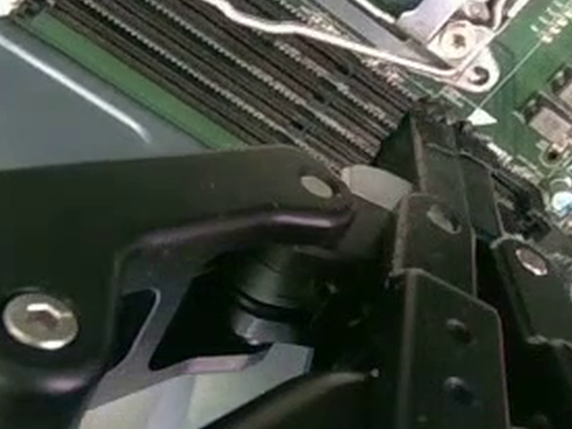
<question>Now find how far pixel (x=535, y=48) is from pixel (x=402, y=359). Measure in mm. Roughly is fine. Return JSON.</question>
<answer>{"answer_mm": 144}</answer>
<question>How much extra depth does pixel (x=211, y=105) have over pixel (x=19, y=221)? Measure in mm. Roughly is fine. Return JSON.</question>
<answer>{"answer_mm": 140}</answer>
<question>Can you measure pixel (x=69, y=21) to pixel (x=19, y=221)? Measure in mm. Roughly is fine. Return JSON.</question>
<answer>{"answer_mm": 142}</answer>
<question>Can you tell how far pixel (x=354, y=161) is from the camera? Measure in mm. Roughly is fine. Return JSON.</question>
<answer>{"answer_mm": 227}</answer>
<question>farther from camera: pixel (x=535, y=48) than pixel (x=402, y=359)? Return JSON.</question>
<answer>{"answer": true}</answer>
